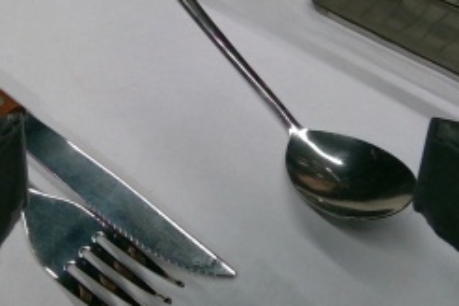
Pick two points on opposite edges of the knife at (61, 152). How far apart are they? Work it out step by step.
Real size: about 1.3 cm
Edges: (49, 168), (70, 141)
Size in pixels = sqrt((70 - 49)^2 + (168 - 141)^2) = 34 px
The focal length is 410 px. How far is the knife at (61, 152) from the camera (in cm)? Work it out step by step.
Distance = focal length * real size / size in pixels = 410 * 1.3 / 34 = 15.7 cm
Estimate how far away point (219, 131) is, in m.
0.17
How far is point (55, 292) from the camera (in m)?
0.13
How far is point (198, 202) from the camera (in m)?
0.15
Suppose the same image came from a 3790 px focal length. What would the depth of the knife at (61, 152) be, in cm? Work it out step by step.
Distance = focal length * real size / size in pixels = 3790 * 1.3 / 34 = 144.9 cm
